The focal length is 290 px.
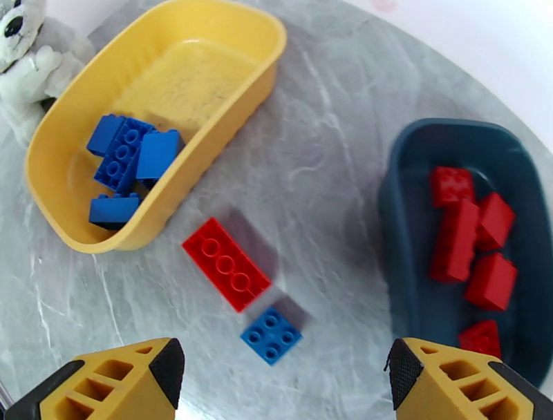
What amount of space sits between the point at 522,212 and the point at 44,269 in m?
0.469

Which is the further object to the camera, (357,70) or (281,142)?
(357,70)

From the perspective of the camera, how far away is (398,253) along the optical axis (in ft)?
0.591

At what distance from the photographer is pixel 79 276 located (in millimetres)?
212

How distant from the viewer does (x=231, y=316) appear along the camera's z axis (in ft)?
0.688

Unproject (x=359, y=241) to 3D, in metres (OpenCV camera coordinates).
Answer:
(0.060, 0.023, 0.227)

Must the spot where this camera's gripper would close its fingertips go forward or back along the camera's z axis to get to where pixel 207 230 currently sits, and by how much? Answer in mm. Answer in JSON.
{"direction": "forward", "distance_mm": 114}

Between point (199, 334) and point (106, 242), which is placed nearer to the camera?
point (106, 242)

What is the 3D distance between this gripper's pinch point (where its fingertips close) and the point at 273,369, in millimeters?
131

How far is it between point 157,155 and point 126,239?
0.075 metres

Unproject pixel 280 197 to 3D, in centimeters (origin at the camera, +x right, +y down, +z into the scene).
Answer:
(-0.2, -1.1, 23.5)

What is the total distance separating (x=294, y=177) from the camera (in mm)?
240

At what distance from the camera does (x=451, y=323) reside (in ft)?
0.673

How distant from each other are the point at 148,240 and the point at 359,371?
7.67 inches

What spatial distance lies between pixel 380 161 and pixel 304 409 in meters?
0.219

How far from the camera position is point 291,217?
9.09 inches

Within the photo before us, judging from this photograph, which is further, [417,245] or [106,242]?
[417,245]

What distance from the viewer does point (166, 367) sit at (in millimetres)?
75

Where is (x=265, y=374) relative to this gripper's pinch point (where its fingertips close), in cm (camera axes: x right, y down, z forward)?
(-1.6, 7.5, 10.8)

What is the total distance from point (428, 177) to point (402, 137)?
7.9cm

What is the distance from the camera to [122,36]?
8.23 inches

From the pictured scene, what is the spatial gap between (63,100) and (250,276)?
0.761ft

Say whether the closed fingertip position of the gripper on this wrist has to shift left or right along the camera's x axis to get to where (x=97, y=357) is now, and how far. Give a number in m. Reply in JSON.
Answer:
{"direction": "left", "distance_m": 0.060}

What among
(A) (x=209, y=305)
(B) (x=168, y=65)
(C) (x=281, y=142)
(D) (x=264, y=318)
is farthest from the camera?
(B) (x=168, y=65)

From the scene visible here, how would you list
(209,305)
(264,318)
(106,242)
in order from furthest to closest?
(209,305) > (264,318) > (106,242)

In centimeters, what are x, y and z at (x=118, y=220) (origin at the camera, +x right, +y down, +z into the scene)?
(-12.3, 0.6, 19.1)

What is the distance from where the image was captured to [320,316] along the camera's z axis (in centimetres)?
21.1
